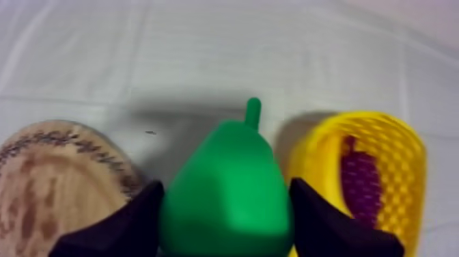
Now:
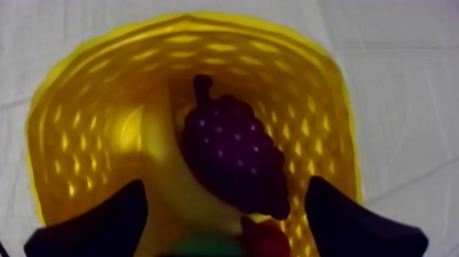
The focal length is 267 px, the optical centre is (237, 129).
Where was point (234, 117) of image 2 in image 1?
[368, 165]
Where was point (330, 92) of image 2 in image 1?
[419, 162]
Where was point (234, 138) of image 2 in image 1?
[367, 176]
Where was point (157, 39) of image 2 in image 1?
[360, 118]
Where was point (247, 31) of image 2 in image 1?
[396, 126]
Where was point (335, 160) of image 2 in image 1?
[412, 196]
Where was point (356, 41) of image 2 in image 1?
[422, 130]
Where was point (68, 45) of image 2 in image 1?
[262, 85]
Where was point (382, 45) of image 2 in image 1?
[436, 135]
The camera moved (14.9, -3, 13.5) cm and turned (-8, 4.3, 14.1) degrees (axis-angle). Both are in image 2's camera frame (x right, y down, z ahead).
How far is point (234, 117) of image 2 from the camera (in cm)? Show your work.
Match in image 1: (368, 165)
Lens distortion: too large to triangulate
Depth by eye ≈ 19.0 cm
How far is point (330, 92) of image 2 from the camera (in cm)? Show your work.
Match in image 1: (419, 162)
Lens distortion: too large to triangulate
Depth by eye ≈ 16.0 cm
